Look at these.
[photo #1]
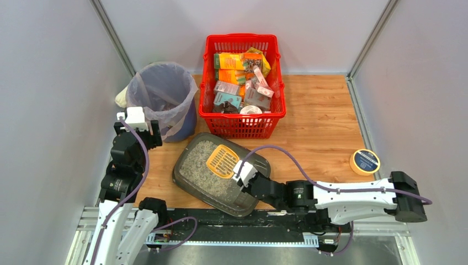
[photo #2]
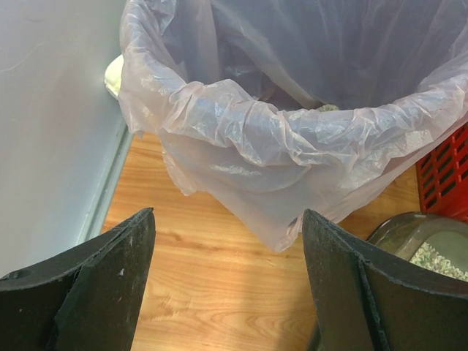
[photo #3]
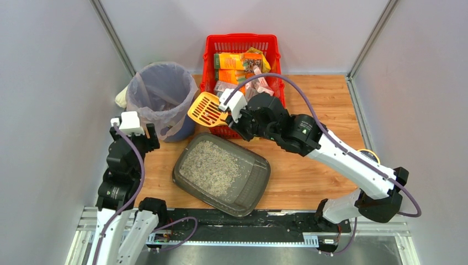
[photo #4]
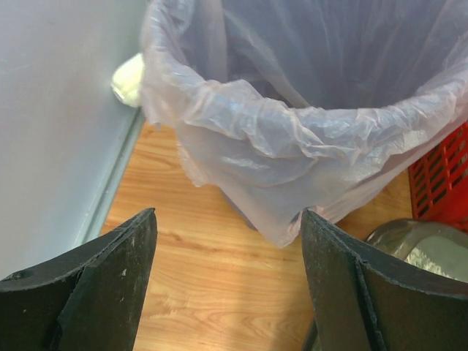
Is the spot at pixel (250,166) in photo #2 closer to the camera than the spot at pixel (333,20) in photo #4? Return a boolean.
True
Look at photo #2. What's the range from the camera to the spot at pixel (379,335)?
3 inches
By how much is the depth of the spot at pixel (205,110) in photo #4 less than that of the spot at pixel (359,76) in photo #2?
7 inches
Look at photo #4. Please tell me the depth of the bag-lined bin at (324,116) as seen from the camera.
7 inches
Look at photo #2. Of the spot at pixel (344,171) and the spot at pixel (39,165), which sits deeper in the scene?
The spot at pixel (39,165)
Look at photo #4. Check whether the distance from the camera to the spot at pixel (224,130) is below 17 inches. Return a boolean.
True
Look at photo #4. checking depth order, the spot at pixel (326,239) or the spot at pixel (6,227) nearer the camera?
The spot at pixel (326,239)
